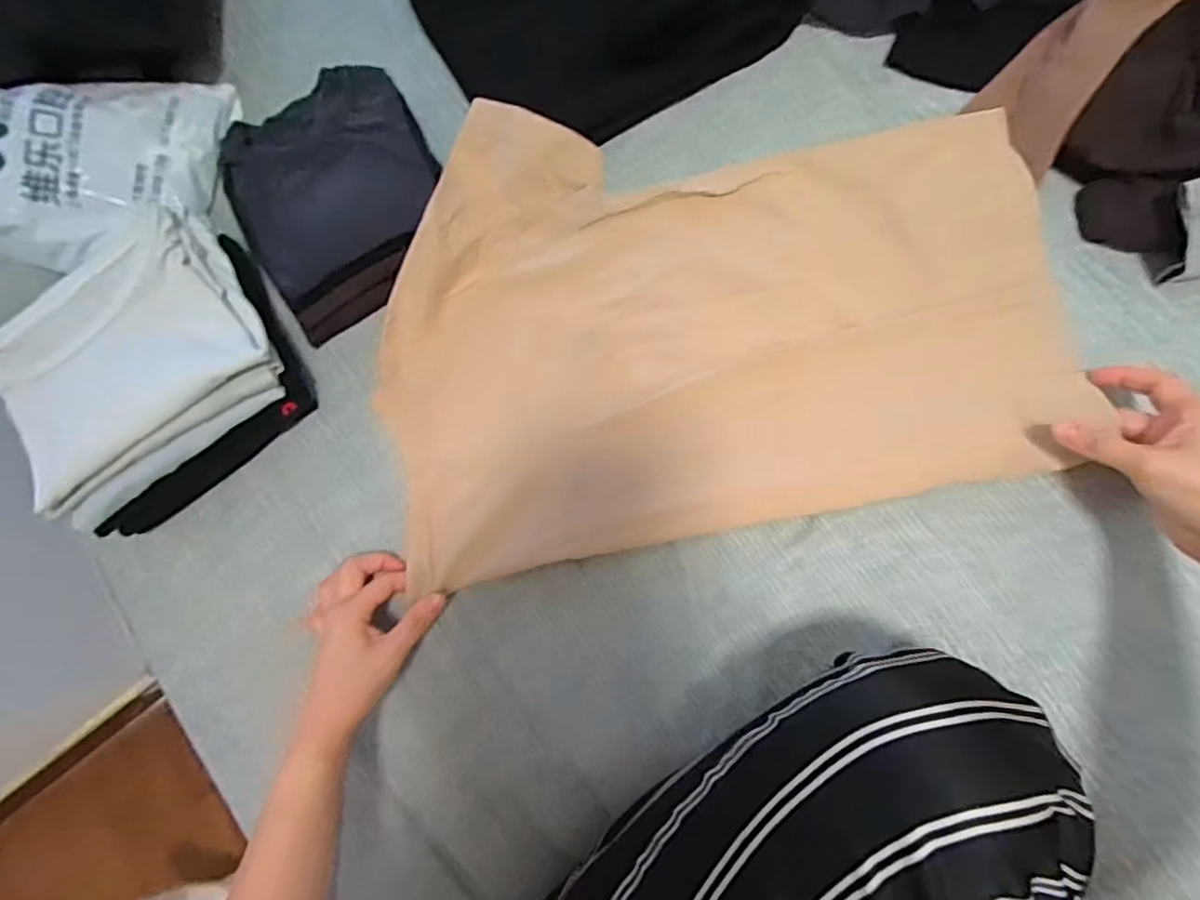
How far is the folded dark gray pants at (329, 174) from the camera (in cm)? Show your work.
Edge pixels: (242, 232), (420, 127)
True span ≈ 18.1 cm
Span in the image = sqrt((420 - 242)^2 + (232 - 127)^2) = 207 px
Focal length ≈ 580 px
Distance = focal length * true span / span in the image = 580 * 18.1 / 207 = 50.7 cm
